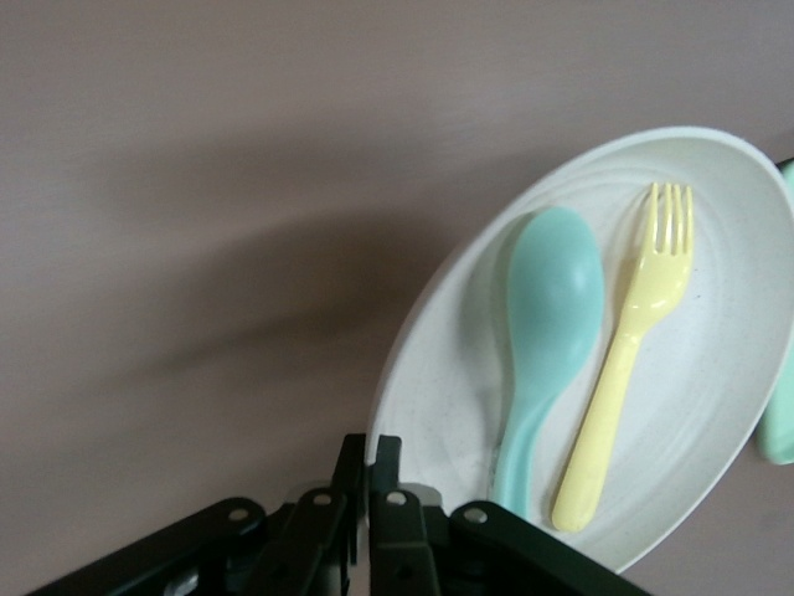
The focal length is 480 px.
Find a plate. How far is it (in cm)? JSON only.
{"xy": [707, 369], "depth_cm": 21.2}
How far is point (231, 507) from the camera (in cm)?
11.1
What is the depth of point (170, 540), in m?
0.101
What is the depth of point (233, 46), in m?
0.197
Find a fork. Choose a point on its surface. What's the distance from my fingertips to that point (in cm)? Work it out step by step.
Where the fingertips would meet: pixel (370, 485), depth ≈ 16.4 cm
Fork: pixel (660, 279), depth ≈ 17.5 cm
Ahead = object depth - fingertip depth = 17.5 - 16.4 = 1.1 cm
Right of the fingertips ≈ 10.5 cm
Down from the fingertips ≈ -7.1 cm
Total distance = √(ahead² + right² + down²) = √(1.1² + 10.5² + (-7.1)²) = 12.7 cm
